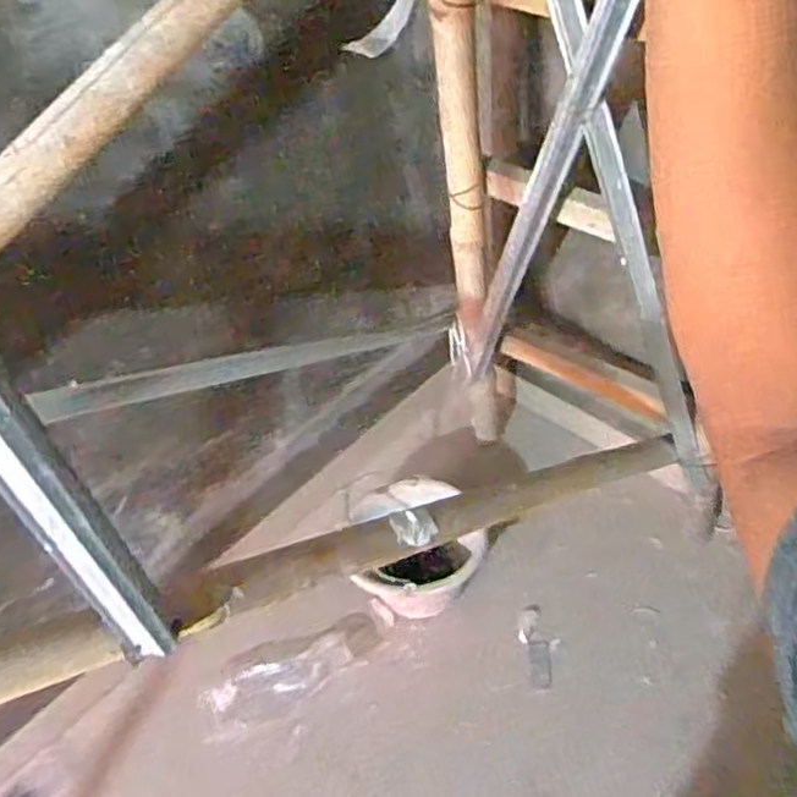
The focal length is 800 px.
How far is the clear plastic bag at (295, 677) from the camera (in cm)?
160.4
